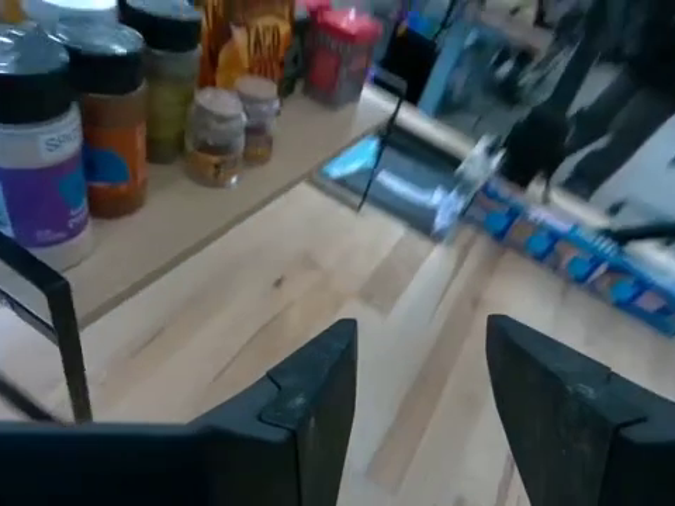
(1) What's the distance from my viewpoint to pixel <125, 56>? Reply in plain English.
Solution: Around 234 millimeters.
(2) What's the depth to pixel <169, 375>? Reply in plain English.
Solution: It's about 391 millimeters away.
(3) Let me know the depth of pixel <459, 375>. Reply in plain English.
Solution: 464 millimeters.
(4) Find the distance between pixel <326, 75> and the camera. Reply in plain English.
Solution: 454 millimeters.
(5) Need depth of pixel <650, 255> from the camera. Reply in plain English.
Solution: Approximately 637 millimeters.
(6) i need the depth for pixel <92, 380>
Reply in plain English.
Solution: Estimated at 373 millimeters.
